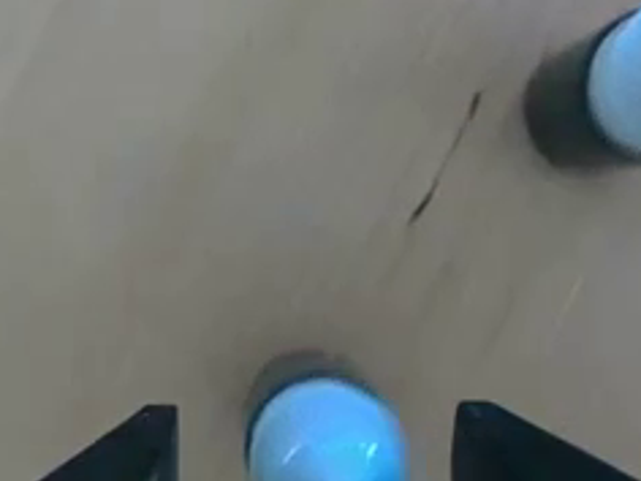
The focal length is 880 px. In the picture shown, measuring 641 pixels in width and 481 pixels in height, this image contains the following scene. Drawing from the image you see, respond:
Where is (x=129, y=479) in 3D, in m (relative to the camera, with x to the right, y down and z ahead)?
(-0.018, 0.022, 0.079)

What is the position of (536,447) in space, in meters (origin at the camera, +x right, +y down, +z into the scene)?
(0.022, 0.021, 0.093)

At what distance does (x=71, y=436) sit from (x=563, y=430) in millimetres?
73

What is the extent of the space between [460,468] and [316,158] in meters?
0.050

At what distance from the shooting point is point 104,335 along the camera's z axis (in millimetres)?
127

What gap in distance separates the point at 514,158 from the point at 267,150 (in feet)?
0.119

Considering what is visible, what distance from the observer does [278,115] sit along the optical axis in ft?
0.427

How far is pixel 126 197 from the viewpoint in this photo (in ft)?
0.418

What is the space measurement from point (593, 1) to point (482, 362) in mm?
55

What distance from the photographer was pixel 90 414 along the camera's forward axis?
0.126m

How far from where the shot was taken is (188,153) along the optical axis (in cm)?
12.8

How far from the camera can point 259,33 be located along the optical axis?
0.426 feet

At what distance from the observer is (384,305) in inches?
5.18

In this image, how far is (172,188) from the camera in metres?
0.128

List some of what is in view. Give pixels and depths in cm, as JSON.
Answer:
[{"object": "small white-capped bottle", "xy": [324, 460], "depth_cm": 9.5}]
